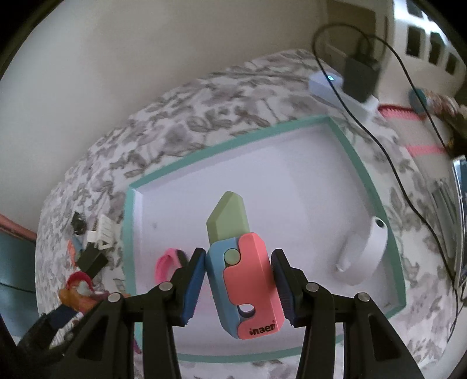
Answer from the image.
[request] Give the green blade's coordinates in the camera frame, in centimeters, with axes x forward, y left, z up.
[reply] 11.9, 0.6, -1.1
